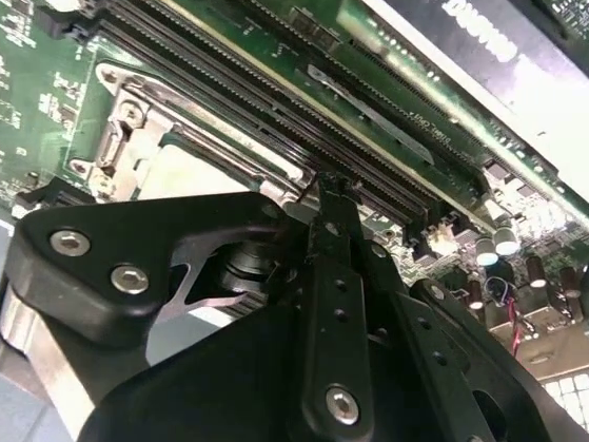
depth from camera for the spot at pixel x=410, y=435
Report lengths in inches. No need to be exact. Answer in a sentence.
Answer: The spot at pixel x=410, y=435 is at a depth of 3 inches.
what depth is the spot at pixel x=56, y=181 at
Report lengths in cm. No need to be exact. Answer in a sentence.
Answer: Measured from the camera, the spot at pixel x=56, y=181 is 19 centimeters away.
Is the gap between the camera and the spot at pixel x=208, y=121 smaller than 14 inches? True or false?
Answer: true
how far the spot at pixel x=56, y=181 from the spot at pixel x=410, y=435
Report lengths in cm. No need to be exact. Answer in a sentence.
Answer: Between the spot at pixel x=56, y=181 and the spot at pixel x=410, y=435, the distance is 19 centimeters.
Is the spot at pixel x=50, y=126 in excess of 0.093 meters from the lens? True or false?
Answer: true
